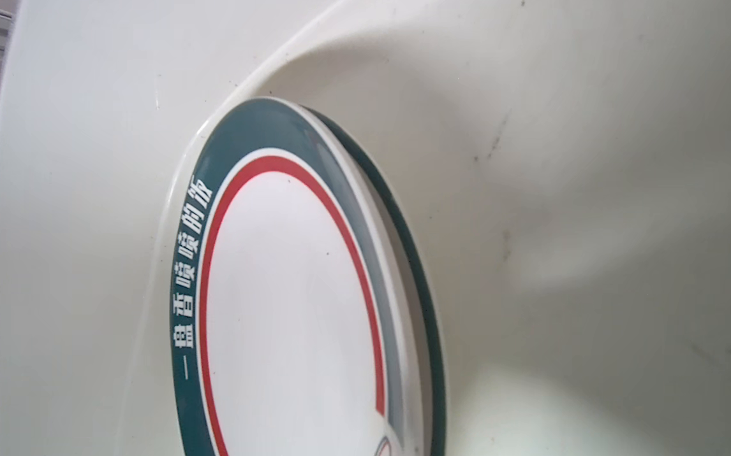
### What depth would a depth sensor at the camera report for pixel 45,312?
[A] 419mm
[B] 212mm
B

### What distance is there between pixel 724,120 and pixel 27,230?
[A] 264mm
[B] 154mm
A

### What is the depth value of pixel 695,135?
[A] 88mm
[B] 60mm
A

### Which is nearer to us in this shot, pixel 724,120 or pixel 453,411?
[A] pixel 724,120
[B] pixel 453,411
A

